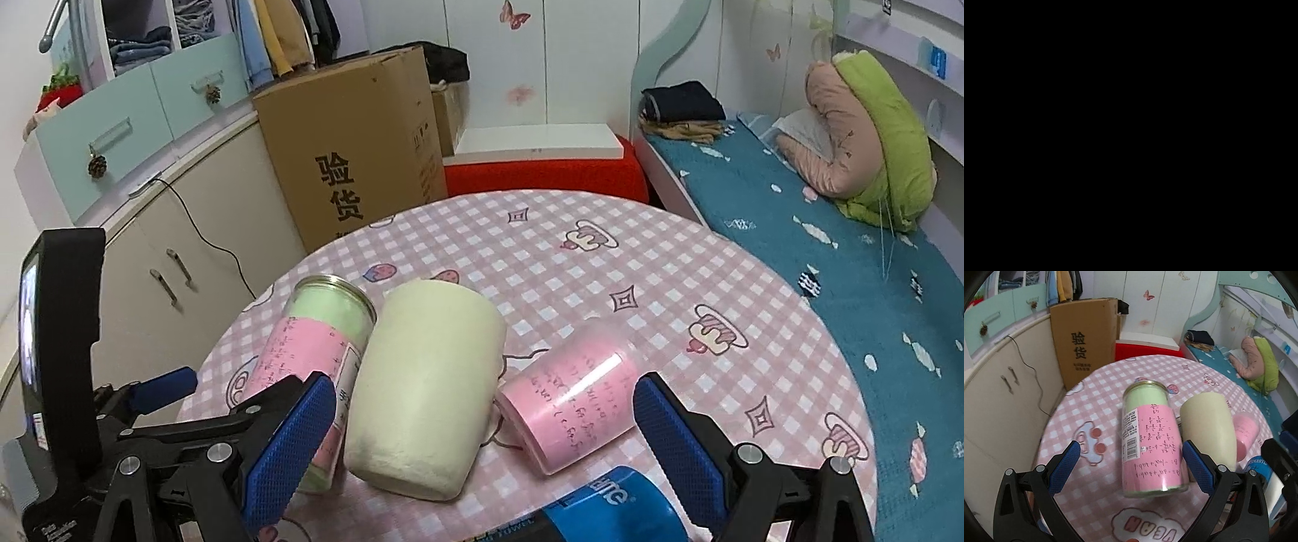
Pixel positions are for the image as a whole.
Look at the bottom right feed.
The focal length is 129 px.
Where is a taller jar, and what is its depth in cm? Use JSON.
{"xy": [1150, 438], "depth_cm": 11.1}
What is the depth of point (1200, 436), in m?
0.12
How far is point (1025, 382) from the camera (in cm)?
55.3
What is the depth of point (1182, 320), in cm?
120.1
